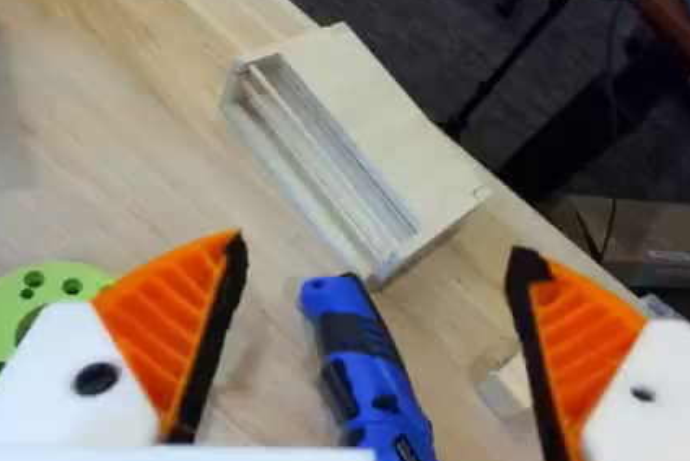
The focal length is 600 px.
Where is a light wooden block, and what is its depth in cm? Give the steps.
Position in the image: (376, 175)
Opposite edges: (263, 49), (436, 242)
Size in the image = √((436 − 263)² + (242 − 49)²) = 259 px
Real size ≈ 18.3 cm
Depth = focal length × real size / size in the image = 600 × 18.3 / 259 = 42.4 cm
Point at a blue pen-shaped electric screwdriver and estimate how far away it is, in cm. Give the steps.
Position in the image: (365, 380)
Opposite edges: (339, 419), (413, 389)
Size in the image = √((413 − 339)² + (419 − 389)²) = 80 px
Real size ≈ 4.8 cm
Depth = focal length × real size / size in the image = 600 × 4.8 / 80 = 36.0 cm
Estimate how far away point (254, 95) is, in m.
0.43
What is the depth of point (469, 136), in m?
1.93
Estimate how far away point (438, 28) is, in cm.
212.7
